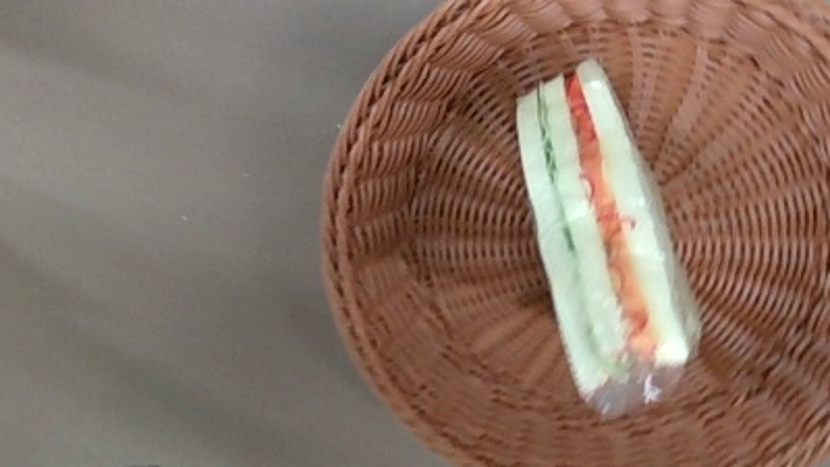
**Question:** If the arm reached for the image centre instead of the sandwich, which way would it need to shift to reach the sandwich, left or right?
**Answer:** Right.

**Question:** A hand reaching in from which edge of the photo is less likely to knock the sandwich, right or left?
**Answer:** Left.

